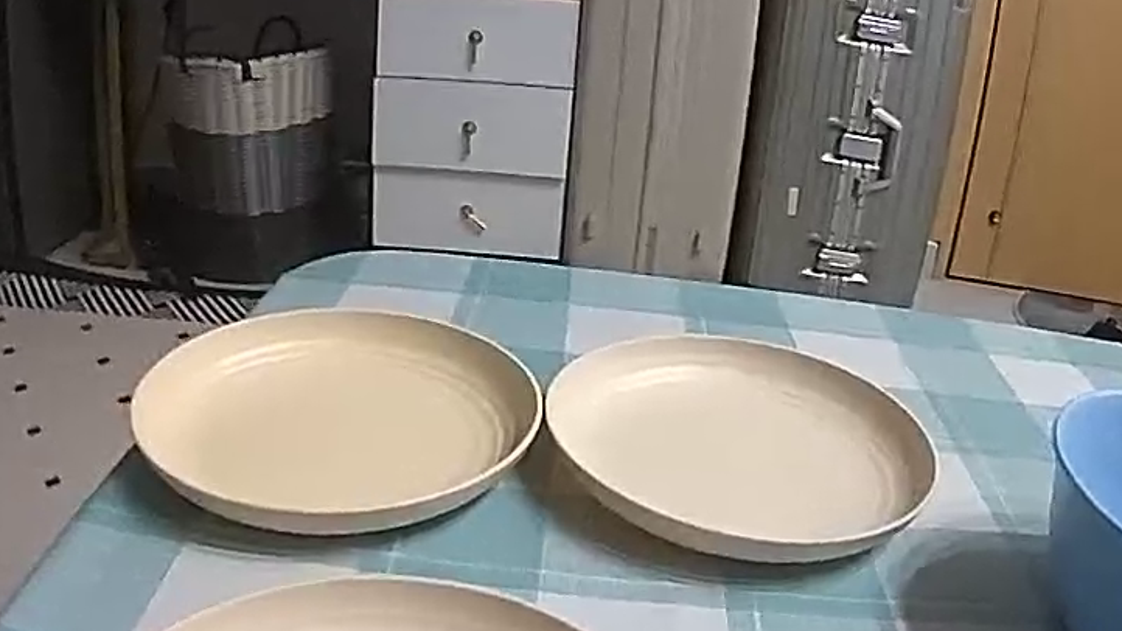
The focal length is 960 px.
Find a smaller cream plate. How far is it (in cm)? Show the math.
Location: (738, 449)
Endpoints: (546, 419), (937, 479)
Size in the image = sqrt((937 - 546)^2 + (479 - 419)^2) = 396 px
Physical size ≈ 19.8 cm
Depth = focal length * physical size / size in the image = 960 * 19.8 / 396 = 48.0 cm
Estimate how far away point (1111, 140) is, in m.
1.931
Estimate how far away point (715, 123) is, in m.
1.562
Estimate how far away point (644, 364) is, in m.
0.532
